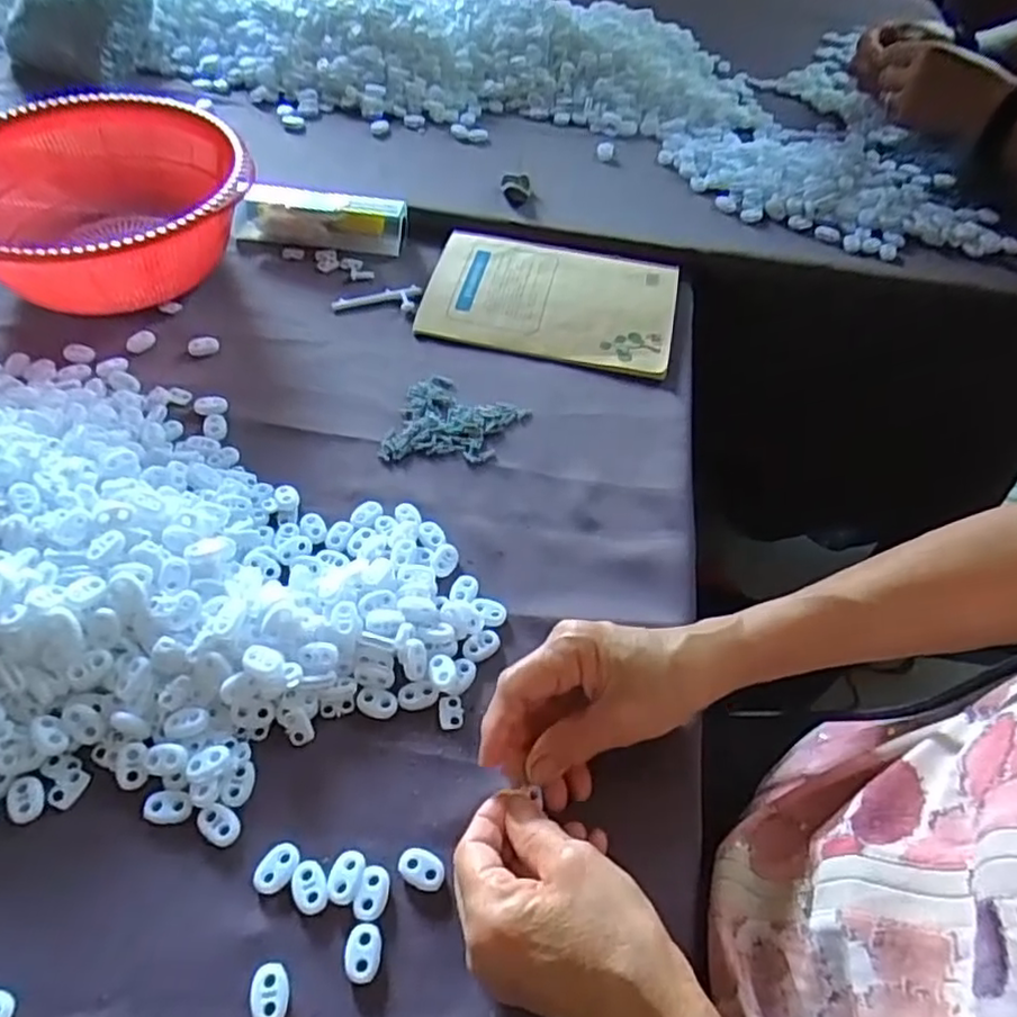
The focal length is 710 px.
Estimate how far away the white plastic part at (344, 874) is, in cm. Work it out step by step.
Edges: (353, 850), (335, 905)
Actual span ≈ 2.7 cm
Span in pixels = √((353 − 335)² + (905 − 850)²) = 58 px
Depth = focal length × actual span ÷ span in pixels = 710 × 2.7 ÷ 58 = 33.1 cm
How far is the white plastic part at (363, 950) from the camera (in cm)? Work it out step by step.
Edges: (365, 922), (359, 985)
Actual span ≈ 2.8 cm
Span in pixels = √((365 − 359)² + (985 − 922)²) = 63 px
Depth = focal length × actual span ÷ span in pixels = 710 × 2.8 ÷ 63 = 31.6 cm
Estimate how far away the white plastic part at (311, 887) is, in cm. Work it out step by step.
Edges: (306, 859), (311, 916)
Actual span ≈ 2.6 cm
Span in pixels = √((311 − 306)² + (916 − 859)²) = 57 px
Depth = focal length × actual span ÷ span in pixels = 710 × 2.6 ÷ 57 = 32.4 cm
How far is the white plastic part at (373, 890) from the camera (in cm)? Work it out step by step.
Edges: (380, 865), (362, 921)
Actual span ≈ 2.7 cm
Span in pixels = √((380 − 362)² + (921 − 865)²) = 59 px
Depth = focal length × actual span ÷ span in pixels = 710 × 2.7 ÷ 59 = 32.5 cm
